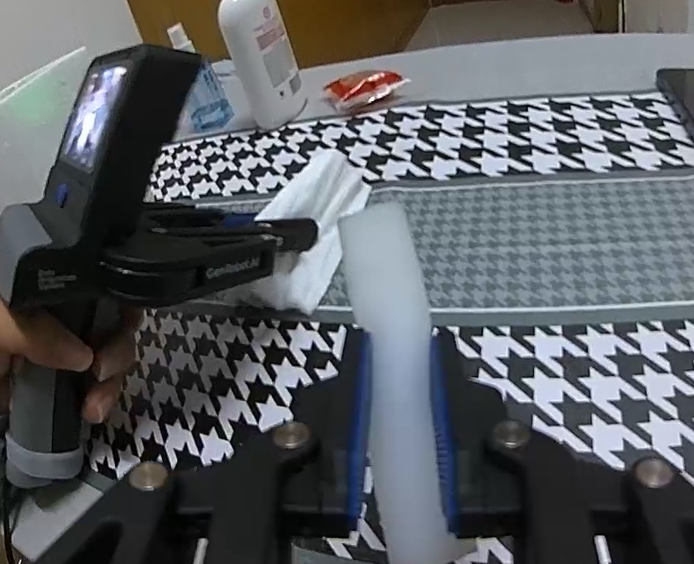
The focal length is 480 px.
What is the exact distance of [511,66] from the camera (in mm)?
420

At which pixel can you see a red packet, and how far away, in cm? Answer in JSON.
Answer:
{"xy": [364, 87], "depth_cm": 41.4}

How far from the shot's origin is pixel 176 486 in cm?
7.2

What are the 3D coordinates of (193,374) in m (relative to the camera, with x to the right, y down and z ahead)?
(-0.086, 0.053, 0.253)

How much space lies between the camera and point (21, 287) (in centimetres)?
14.1

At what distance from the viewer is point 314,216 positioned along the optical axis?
29.5 cm

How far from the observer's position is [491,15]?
2.92 m

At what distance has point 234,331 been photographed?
0.878 ft

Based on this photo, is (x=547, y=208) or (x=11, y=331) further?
(x=547, y=208)

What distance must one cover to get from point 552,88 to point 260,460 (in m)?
0.41

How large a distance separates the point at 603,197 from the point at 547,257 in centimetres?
6.4

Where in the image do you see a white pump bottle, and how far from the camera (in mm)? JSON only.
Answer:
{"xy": [260, 60], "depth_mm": 408}

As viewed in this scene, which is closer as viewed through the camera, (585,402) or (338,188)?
(585,402)

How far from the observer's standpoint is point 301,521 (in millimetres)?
69

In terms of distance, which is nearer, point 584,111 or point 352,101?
point 584,111

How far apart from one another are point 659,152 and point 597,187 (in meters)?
0.07

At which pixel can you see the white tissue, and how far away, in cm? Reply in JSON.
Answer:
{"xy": [321, 191], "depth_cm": 29.9}

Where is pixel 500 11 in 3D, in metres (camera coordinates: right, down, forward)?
(1.098, -1.965, 2.926)

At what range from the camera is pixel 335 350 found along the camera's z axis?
0.782 ft

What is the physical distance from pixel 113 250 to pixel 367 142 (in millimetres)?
262
